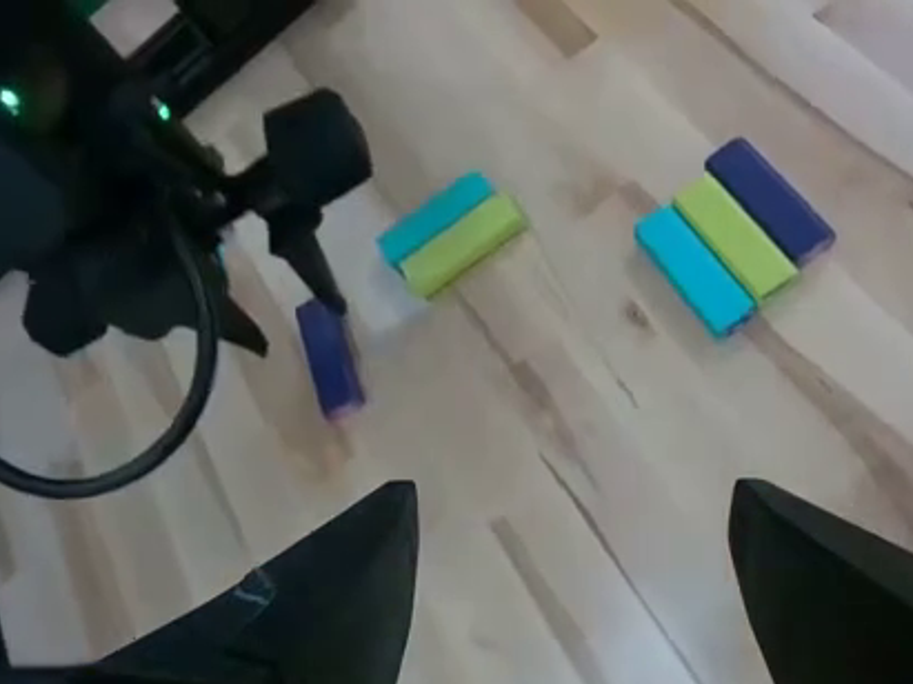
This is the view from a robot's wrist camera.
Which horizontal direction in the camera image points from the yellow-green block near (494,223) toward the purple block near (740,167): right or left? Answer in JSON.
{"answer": "right"}
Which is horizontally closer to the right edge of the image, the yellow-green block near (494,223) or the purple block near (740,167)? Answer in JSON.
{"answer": "the purple block"}
